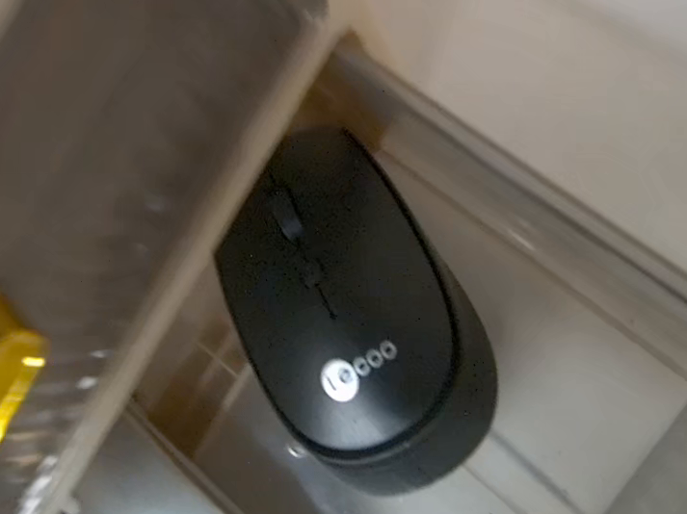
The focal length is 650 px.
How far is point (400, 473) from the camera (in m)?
0.162
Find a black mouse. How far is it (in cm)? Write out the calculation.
Pixel: (367, 345)
Endpoints: (258, 377), (439, 257)
Span in pixels = sqrt((439 - 258)**2 + (377 - 257)**2) = 217 px
Real span ~ 5.4 cm
Distance from the camera = focal length * real span / span in pixels = 650 * 5.4 / 217 = 16.2 cm
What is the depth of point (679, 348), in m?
0.176
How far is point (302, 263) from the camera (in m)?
0.167
